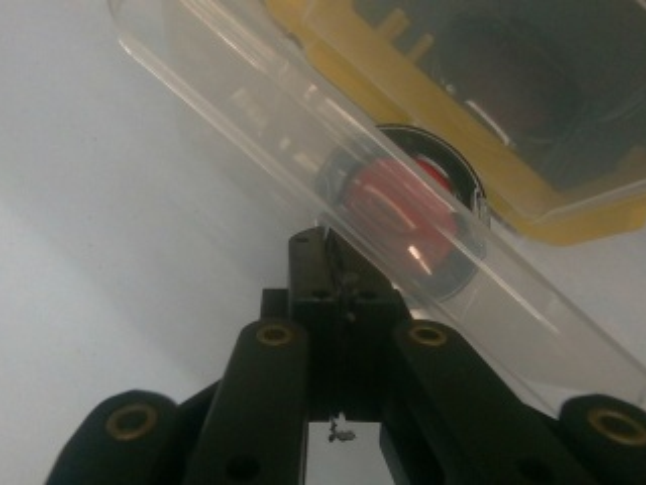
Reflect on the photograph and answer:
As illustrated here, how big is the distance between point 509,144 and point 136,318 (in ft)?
0.498

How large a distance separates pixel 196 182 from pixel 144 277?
0.135ft

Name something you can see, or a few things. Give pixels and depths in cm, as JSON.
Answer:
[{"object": "red-and-black disc", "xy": [404, 207], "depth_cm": 11.2}]

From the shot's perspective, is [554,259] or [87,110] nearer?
[87,110]

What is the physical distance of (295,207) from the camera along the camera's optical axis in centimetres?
17.6

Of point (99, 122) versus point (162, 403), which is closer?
point (162, 403)

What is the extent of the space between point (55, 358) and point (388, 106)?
153 mm

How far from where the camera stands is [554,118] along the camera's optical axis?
0.497 ft

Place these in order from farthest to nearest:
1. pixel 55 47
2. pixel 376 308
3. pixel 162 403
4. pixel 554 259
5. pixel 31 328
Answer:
1. pixel 554 259
2. pixel 55 47
3. pixel 31 328
4. pixel 376 308
5. pixel 162 403

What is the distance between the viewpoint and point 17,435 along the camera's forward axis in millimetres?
134

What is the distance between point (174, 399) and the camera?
0.149 meters

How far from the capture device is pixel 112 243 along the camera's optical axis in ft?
0.503

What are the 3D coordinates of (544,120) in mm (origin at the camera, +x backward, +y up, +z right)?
(-155, 41, 74)

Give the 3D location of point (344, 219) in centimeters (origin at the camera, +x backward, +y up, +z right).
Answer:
(-11.9, 0.6, 0.5)

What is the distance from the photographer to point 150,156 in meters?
0.163

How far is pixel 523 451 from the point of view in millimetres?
52

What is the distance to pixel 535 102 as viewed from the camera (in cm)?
15.1

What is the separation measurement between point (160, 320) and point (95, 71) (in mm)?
100
